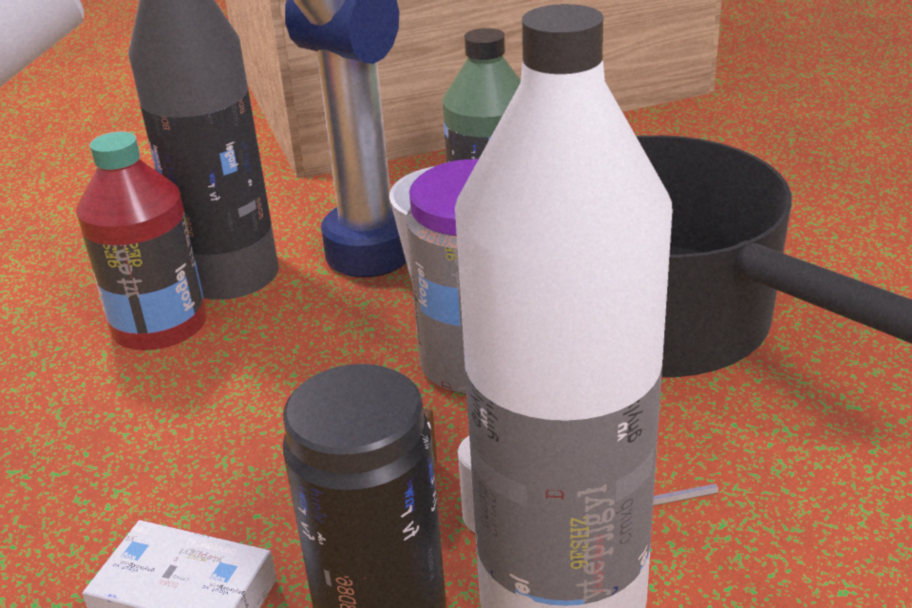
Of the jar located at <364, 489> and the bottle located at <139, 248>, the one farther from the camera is the bottle.
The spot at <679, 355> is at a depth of 708 mm.
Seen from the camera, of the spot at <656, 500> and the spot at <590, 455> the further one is the spot at <656, 500>.
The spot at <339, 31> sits 728 mm from the camera.
